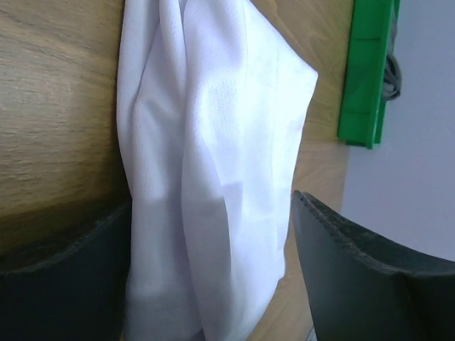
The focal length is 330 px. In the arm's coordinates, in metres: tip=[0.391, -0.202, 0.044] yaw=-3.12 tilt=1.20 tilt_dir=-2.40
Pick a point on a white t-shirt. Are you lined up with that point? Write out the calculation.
White t-shirt: at (212, 149)
Where the gripper would land, going straight down: (159, 188)
Error right in the image ≈ -0.012 m (measured parallel to the ground, though from here the point appears right of the landing spot)
Error up in the image ≈ 0.025 m
Image right, in the arm's axes = (cos(yaw), sin(yaw)) = (cos(-3.12), sin(-3.12)) = (-1.000, -0.022)
Image up, in the arm's axes = (-sin(yaw), cos(yaw)) = (0.022, -1.000)
Move = error right × image right + error up × image up = -0.012 × (-1.000, -0.022) + 0.025 × (0.022, -1.000) = (0.013, -0.025) m
Target = tip + move = (0.391, -0.202) + (0.013, -0.025) = (0.404, -0.227) m
Length of the move = √(0.013² + (-0.025)²) = 0.028 m
Lined up (within 0.02 m)? 0.028 ≥ 0.02, so no
